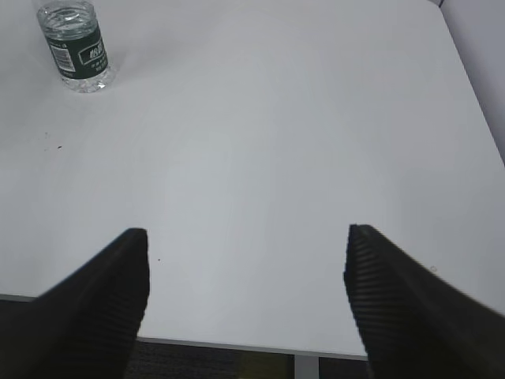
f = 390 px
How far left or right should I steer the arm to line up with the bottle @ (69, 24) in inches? 7.3 in to the left
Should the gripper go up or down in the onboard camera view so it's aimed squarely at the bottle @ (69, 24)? Up
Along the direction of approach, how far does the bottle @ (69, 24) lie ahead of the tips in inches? 13.7 in
